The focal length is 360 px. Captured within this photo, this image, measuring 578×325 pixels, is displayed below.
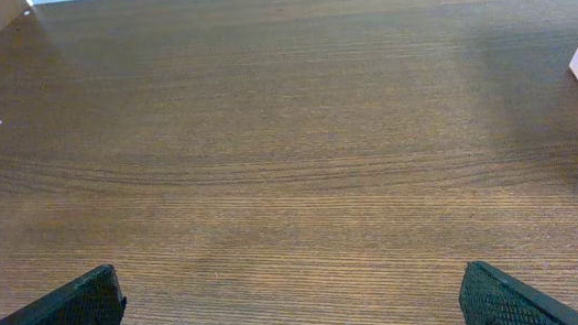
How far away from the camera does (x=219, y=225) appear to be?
268mm

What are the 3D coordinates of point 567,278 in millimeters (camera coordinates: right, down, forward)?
(164, 68, 206)

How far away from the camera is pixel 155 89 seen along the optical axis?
39.9 cm

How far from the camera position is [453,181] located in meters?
0.262

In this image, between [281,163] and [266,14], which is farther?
[266,14]

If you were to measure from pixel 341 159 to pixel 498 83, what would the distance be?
169 millimetres

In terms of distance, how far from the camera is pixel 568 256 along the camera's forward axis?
0.702 feet

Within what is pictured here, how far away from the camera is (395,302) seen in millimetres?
213

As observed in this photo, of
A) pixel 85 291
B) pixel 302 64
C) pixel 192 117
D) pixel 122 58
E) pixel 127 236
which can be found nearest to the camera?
pixel 85 291

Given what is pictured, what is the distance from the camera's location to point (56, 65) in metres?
0.471

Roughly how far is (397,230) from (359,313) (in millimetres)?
62

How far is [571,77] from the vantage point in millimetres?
314

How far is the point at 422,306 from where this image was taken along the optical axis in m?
0.209

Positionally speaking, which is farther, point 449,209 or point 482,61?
point 482,61

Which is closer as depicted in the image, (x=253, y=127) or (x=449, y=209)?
(x=449, y=209)

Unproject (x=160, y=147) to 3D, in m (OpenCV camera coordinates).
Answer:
(-0.120, -0.015, 0.335)

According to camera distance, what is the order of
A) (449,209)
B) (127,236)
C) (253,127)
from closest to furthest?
(449,209), (127,236), (253,127)

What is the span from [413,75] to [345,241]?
0.636 ft

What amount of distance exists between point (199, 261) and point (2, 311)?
0.139 metres

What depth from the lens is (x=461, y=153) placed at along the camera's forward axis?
0.277 metres

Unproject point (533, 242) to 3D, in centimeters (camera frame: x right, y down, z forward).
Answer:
(15.5, 5.1, 22.2)

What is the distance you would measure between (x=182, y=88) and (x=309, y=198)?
0.211 meters

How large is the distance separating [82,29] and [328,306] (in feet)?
1.788
